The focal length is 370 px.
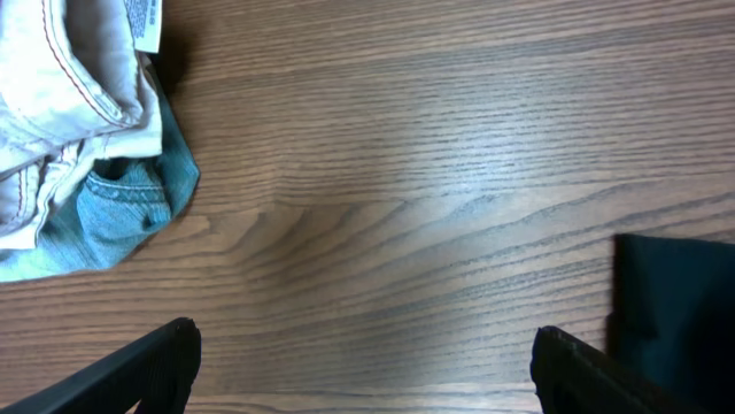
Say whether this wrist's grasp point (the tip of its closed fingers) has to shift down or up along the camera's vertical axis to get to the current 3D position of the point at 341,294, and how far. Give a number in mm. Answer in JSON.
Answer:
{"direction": "down", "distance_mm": 23}

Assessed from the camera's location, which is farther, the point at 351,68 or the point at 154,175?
the point at 351,68

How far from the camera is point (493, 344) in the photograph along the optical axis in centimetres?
23.4

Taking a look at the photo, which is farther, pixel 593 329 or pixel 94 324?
pixel 94 324

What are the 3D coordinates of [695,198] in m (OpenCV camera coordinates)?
(0.195, -0.006, 0.220)

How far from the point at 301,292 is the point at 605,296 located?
19.0 centimetres

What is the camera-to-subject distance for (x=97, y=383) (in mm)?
61

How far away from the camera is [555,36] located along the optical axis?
0.225 m

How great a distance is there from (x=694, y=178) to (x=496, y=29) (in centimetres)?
14.8

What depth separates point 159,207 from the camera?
0.687 feet

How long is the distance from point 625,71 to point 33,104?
0.307 m

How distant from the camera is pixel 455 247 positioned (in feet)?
0.771

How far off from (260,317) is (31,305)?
0.559 feet

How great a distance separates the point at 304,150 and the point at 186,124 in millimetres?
84

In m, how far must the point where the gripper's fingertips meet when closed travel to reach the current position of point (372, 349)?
0.158

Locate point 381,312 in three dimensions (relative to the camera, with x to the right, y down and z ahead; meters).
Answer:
(0.008, 0.067, 0.241)

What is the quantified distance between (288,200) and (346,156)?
4.7 centimetres

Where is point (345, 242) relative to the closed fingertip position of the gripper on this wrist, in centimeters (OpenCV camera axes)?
(-1.4, -1.2, 14.7)

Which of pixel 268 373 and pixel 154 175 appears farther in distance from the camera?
pixel 268 373

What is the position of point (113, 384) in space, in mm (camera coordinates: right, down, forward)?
(-44, 31, 64)

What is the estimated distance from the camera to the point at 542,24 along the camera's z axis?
0.226 meters

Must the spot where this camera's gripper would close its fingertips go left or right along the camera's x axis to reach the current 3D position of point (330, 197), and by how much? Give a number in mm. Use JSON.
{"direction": "left", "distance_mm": 24}

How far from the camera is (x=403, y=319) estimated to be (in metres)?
0.239

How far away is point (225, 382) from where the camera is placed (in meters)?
0.253

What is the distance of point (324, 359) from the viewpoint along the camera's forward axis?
246mm
